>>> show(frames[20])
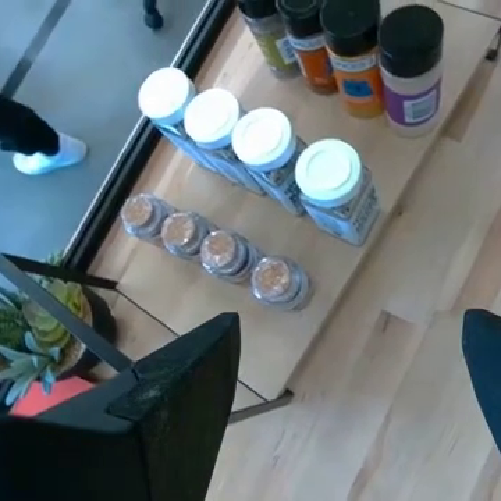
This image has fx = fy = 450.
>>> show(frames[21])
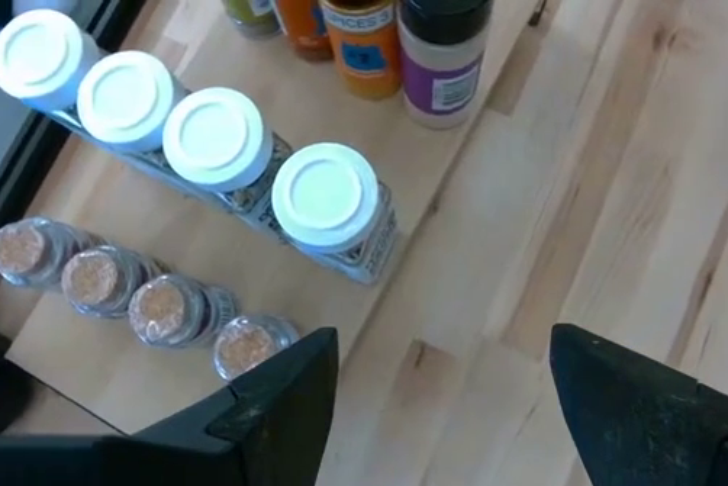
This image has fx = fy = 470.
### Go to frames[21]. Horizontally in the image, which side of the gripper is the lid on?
left

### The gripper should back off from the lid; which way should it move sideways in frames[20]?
left

